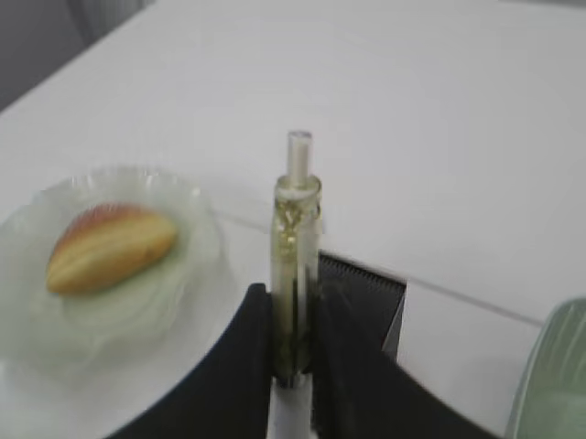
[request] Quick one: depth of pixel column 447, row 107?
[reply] 0.587m
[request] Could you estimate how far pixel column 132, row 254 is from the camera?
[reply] 0.413m
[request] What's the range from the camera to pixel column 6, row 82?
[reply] 1.294m
